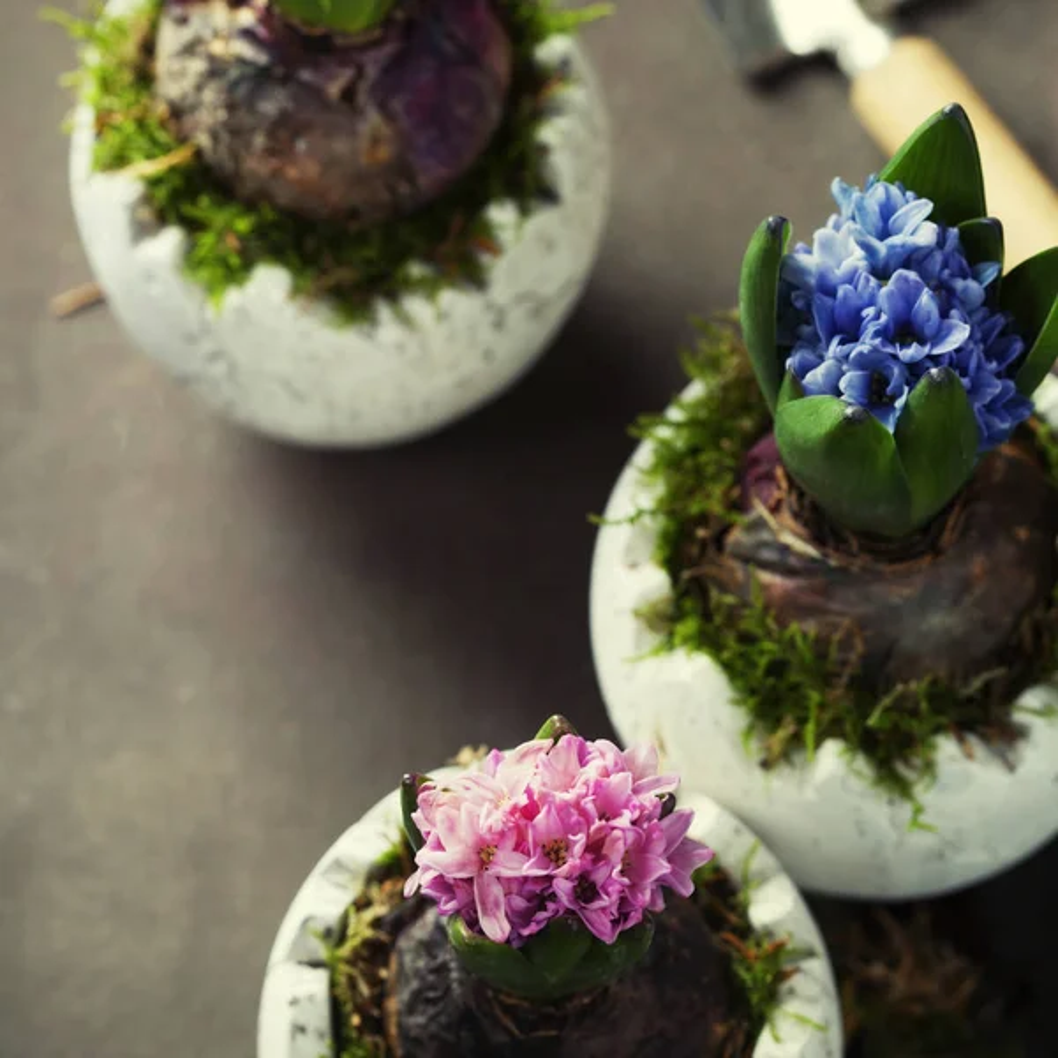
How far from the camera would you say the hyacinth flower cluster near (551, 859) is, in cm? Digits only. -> 40.0
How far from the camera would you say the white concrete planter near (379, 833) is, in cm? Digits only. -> 48.7
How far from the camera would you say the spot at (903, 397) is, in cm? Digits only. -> 42.8
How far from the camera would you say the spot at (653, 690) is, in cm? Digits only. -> 48.8
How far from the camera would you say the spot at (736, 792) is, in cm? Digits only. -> 48.8
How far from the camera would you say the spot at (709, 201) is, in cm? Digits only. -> 63.3
